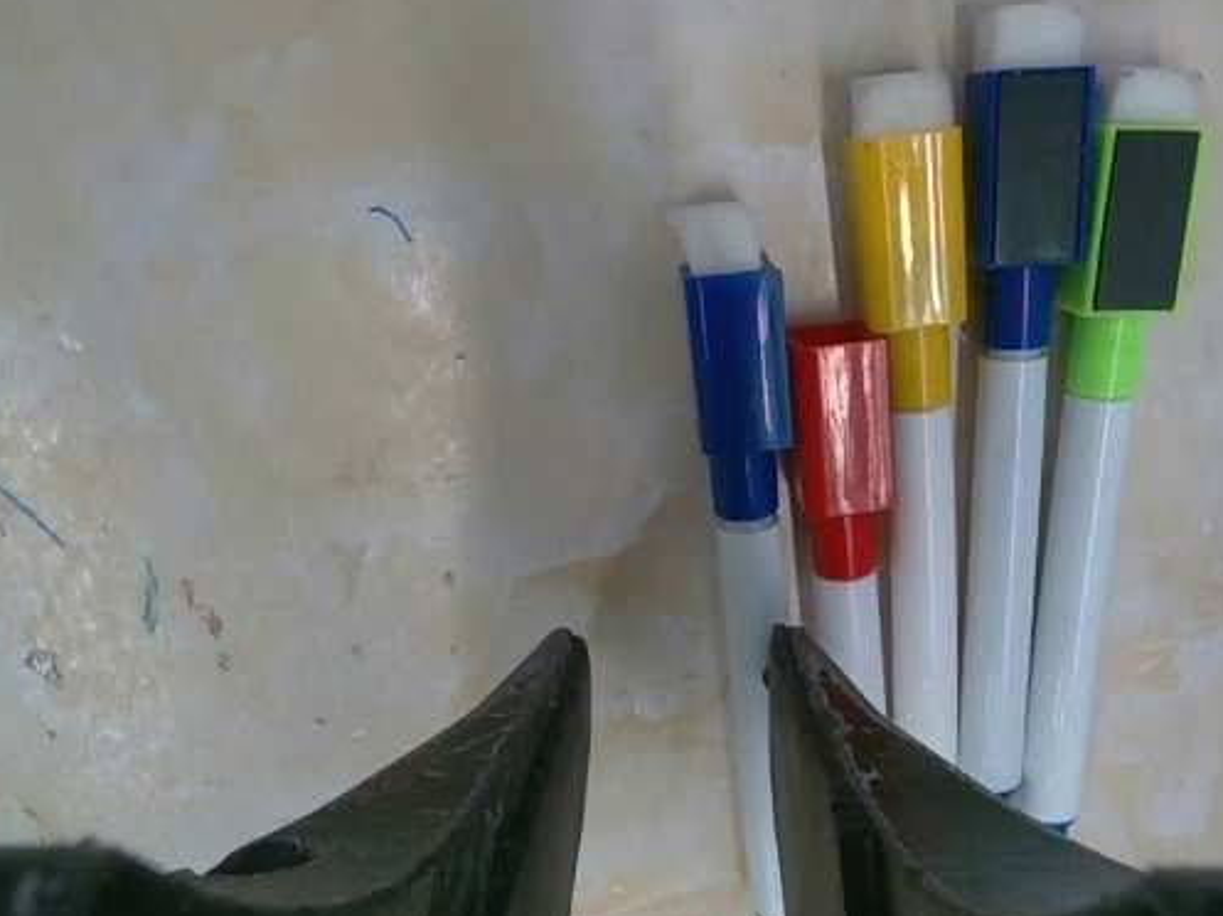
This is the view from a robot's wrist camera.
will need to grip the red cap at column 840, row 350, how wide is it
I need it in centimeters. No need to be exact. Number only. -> 1
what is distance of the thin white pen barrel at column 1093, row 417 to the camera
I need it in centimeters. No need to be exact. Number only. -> 14
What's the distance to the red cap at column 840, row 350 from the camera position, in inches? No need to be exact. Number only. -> 5
